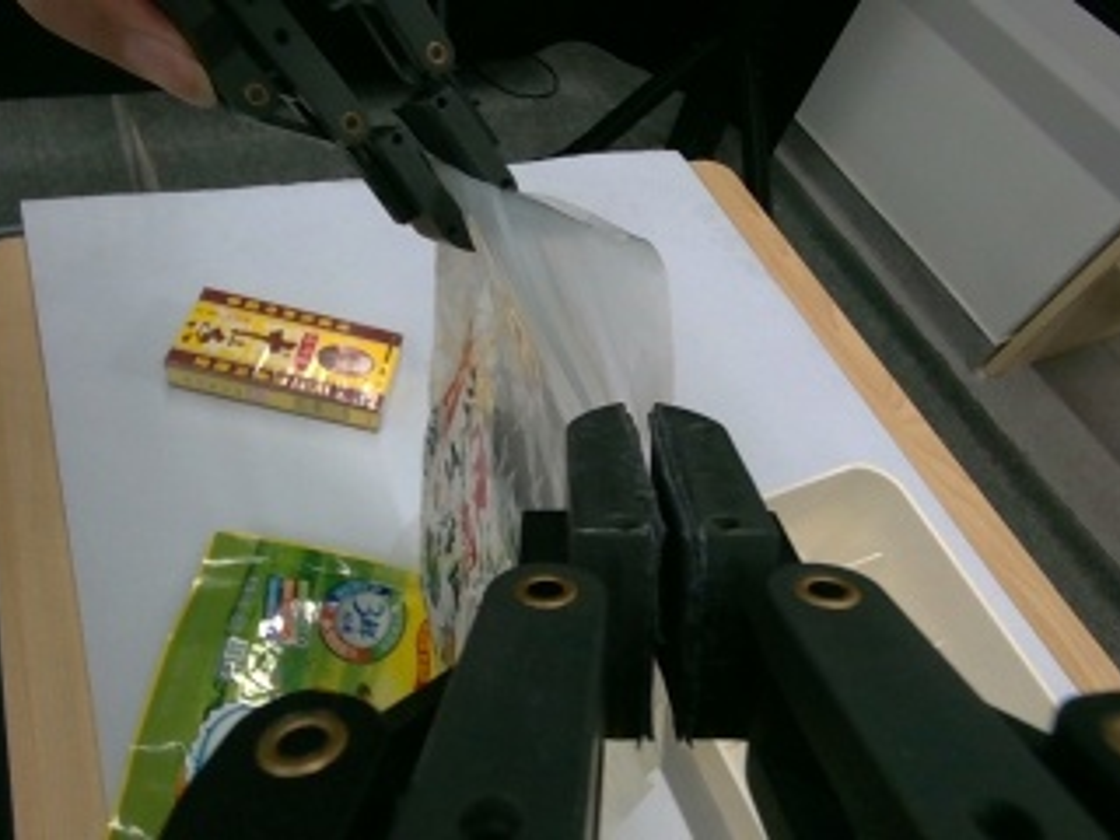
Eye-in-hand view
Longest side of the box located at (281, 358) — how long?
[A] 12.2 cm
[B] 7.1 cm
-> A
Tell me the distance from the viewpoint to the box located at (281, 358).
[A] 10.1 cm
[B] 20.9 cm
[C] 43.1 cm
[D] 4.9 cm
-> C
